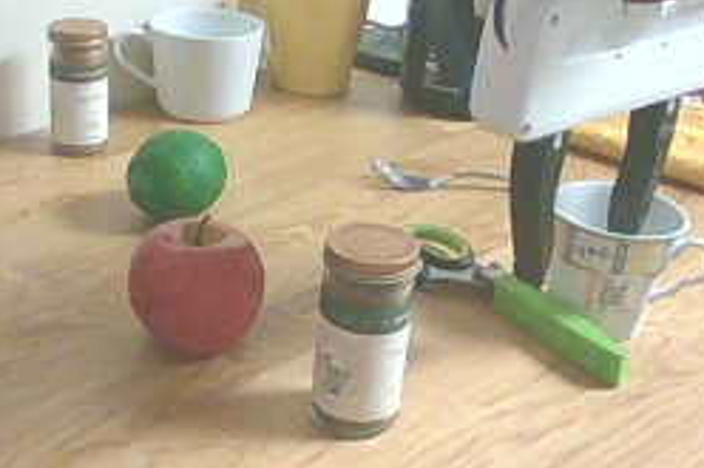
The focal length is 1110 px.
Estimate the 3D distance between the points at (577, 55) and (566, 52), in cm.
1.0
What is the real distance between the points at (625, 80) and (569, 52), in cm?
5.9
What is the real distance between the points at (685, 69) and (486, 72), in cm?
14.9
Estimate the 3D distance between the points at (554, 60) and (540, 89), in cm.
1.6
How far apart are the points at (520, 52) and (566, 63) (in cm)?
3.4
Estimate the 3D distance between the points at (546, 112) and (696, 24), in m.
0.13
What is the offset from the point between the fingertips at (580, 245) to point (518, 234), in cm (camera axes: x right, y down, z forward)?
-4.5, -0.8, -2.8
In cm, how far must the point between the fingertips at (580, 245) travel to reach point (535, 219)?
6.1
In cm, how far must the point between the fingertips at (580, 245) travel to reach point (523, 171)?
8.2
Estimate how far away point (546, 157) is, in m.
0.60
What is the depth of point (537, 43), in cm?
54.8
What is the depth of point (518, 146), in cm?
61.1
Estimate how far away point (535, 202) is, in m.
0.62
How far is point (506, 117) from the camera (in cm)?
56.3
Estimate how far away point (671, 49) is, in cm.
62.1
